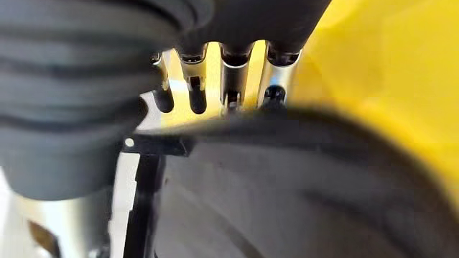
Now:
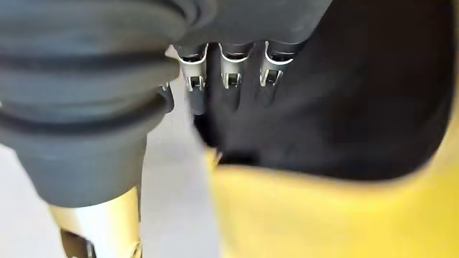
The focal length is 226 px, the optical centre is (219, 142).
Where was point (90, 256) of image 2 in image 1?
on the gripper
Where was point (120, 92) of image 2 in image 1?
on the gripper
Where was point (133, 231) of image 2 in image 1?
on the gripper
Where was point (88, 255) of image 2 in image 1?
on the gripper
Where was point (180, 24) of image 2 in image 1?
on the gripper
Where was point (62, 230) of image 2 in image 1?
on the gripper
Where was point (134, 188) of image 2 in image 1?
on the gripper
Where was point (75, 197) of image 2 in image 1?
on the gripper
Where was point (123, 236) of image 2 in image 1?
on the gripper
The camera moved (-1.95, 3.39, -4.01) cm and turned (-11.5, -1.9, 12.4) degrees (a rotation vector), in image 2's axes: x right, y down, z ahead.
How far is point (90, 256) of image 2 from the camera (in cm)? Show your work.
In image 1: it moves with the camera, so can't triangulate
Estimated depth ~ 8.3 cm
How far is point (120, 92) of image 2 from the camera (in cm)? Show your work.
In image 1: it moves with the camera, so can't triangulate
Estimated depth ~ 5.4 cm
